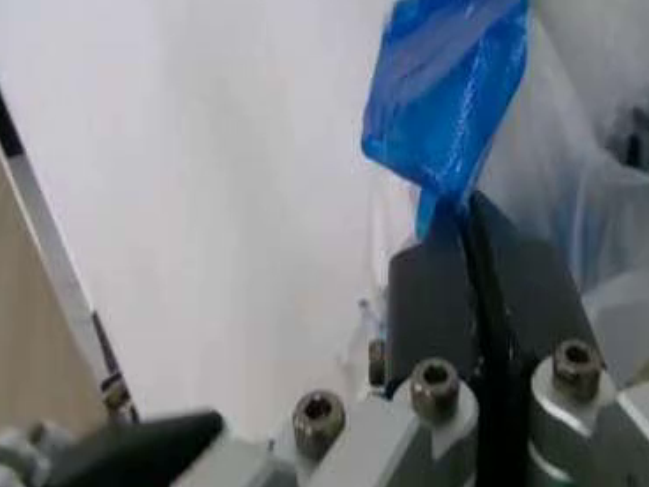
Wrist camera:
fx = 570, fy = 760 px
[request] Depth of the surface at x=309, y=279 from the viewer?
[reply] About 20.9 inches from the camera.
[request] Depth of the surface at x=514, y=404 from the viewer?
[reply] About 3.6 inches from the camera.
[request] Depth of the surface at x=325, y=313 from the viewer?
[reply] About 20.6 inches from the camera.
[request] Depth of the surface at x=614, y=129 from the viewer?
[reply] About 11.0 inches from the camera.
